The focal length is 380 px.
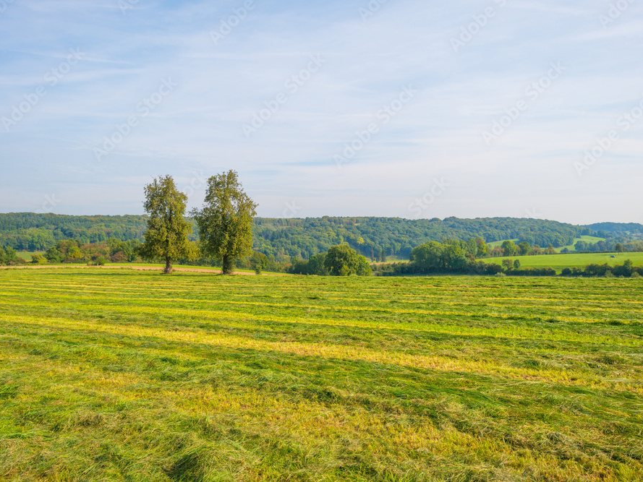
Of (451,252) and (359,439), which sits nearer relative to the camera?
(359,439)

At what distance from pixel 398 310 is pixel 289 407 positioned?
10.1 m

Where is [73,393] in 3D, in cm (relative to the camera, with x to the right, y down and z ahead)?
(-435, 268, 679)

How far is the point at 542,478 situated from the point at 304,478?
8.66 feet

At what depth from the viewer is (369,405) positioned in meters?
6.22

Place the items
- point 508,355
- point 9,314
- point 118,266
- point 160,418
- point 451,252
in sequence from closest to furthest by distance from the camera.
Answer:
point 160,418 → point 508,355 → point 9,314 → point 118,266 → point 451,252

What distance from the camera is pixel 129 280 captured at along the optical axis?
32765 mm

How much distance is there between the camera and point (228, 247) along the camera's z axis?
3973 centimetres

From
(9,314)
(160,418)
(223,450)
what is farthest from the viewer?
(9,314)

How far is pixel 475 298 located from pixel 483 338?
8.31m

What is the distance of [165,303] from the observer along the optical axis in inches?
727

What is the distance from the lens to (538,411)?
5.81m

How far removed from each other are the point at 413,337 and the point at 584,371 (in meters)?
4.11

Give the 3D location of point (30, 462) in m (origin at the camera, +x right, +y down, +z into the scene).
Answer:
(-3.47, 2.64, 4.62)

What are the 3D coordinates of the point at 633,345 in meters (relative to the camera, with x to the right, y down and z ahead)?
(7.89, 2.64, 9.63)

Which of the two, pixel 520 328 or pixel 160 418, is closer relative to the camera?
pixel 160 418

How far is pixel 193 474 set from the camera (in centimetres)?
435

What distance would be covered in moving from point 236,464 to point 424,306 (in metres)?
13.0

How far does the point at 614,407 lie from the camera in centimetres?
596

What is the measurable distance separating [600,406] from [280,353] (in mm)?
6345

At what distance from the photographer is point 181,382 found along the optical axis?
7.35 m

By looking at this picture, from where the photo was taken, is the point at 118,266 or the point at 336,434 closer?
the point at 336,434

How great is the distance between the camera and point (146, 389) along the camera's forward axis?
23.3 ft
